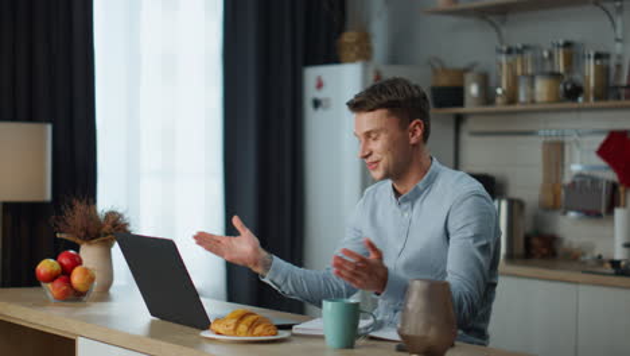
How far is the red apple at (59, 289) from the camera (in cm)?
286.1
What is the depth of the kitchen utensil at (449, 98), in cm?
493.8
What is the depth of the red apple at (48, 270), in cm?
289.5
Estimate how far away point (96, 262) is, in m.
3.141
